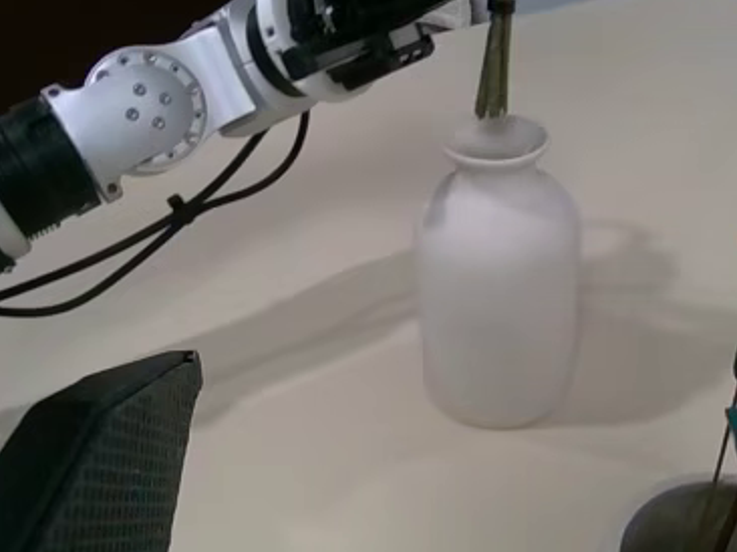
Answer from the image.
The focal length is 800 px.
farther from camera (pixel (240,432) vs pixel (540,293)): pixel (240,432)
pixel (405,359) or pixel (23,248) farther away: pixel (405,359)
depth to pixel (216,115): 36 cm
pixel (450,416)/pixel (405,37) farther from lens: pixel (450,416)
